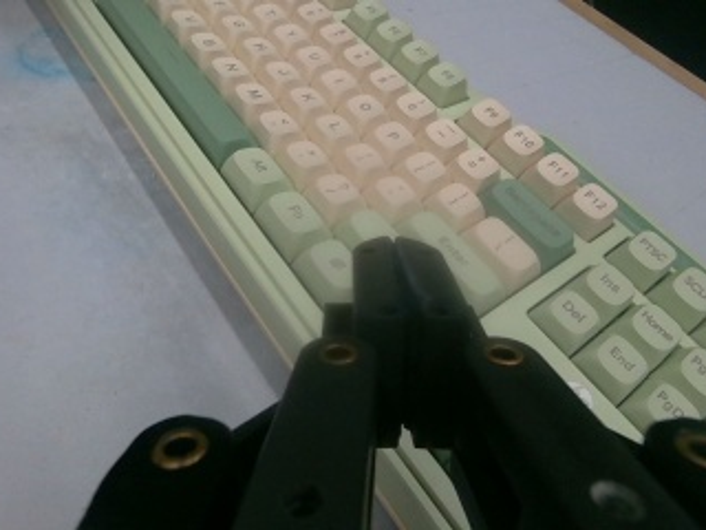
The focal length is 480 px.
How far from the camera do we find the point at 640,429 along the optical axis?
139 mm

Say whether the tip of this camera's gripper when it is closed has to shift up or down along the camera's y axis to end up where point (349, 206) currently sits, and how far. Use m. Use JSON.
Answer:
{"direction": "up", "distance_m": 0.026}

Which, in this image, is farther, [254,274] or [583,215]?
[583,215]

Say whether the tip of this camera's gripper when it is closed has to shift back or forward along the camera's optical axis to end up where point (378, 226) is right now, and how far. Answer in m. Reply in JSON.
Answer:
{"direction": "forward", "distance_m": 0.046}

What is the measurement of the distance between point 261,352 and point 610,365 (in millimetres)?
108

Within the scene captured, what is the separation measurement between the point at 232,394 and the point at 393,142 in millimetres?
109

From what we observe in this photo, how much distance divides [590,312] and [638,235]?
1.68 inches

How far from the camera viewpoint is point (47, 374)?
5.31 inches

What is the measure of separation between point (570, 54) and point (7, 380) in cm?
39.0

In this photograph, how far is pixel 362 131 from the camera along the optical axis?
7.53 inches

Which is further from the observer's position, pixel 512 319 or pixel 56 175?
pixel 56 175

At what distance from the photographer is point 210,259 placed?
171 mm

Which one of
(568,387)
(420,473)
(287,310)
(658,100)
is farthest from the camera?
(658,100)

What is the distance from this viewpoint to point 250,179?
0.160m

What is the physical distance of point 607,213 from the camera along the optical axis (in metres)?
0.177

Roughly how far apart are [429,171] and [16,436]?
15.1 cm

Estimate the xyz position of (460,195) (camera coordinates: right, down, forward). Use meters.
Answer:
(0.039, -0.025, 0.175)

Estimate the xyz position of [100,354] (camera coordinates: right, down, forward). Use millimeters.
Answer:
(-75, 26, 142)

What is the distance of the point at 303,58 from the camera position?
0.208m

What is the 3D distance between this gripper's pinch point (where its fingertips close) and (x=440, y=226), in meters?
0.059

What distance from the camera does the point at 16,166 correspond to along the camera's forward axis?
176 mm

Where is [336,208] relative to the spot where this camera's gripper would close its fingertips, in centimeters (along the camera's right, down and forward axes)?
(-1.5, -2.5, 4.7)

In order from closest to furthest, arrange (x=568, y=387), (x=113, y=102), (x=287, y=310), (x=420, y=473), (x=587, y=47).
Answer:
1. (x=568, y=387)
2. (x=420, y=473)
3. (x=287, y=310)
4. (x=113, y=102)
5. (x=587, y=47)

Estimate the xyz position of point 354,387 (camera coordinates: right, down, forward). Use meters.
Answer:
(0.000, 0.017, 0.065)

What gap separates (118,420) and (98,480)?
1.6 centimetres

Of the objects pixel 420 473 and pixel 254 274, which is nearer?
pixel 420 473

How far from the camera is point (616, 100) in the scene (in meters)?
0.326
